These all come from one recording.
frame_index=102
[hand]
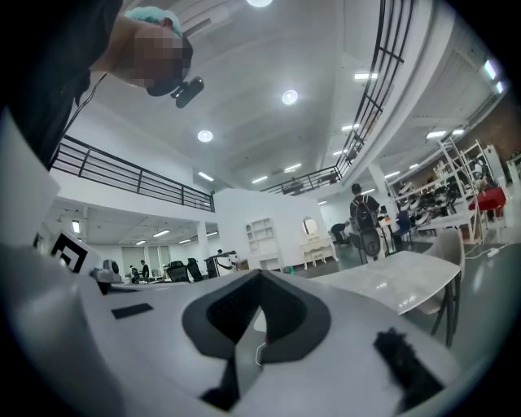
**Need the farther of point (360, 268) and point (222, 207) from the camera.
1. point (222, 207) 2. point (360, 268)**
1.

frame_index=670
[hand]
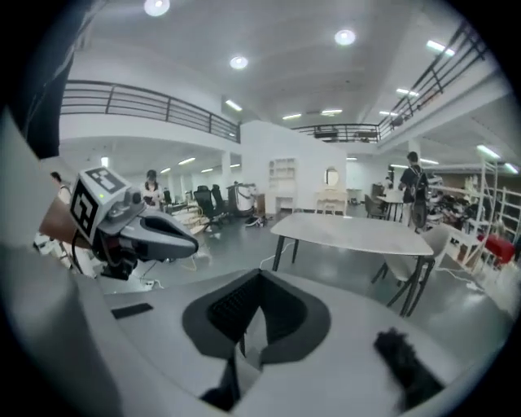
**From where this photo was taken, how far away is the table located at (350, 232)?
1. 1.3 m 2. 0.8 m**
2.

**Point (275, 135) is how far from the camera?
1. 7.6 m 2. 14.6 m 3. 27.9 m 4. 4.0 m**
4.

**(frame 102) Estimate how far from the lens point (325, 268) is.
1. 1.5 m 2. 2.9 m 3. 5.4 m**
2.

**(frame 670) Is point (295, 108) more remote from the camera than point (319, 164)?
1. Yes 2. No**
1.

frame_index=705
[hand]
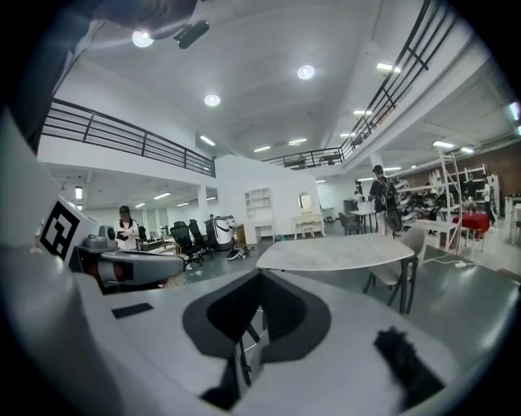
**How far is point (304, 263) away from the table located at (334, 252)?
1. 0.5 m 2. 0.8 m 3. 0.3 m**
3.

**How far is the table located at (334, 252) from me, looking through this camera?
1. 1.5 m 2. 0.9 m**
2.

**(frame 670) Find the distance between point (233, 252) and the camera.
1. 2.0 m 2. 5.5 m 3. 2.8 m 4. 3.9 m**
1.

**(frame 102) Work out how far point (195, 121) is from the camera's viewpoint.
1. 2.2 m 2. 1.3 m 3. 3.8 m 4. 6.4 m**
3.

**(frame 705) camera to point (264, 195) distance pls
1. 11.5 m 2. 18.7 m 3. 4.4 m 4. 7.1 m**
3.

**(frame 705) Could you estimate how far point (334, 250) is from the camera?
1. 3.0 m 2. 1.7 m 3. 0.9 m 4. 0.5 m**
3.

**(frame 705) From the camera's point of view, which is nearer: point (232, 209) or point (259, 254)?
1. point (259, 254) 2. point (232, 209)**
1.

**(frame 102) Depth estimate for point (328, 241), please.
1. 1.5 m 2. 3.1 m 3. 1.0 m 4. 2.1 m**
2.

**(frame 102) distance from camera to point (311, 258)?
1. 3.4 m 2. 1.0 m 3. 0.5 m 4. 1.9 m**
1.

